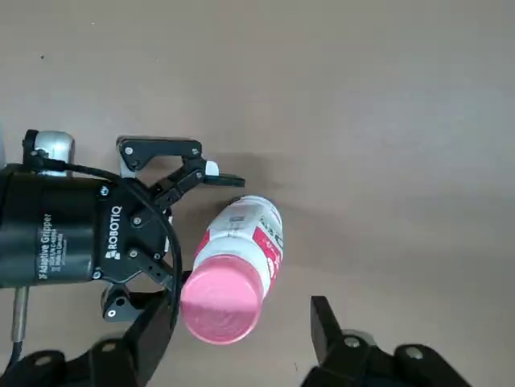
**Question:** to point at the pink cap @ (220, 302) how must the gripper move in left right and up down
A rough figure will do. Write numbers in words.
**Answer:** Left one centimetre, up one centimetre.

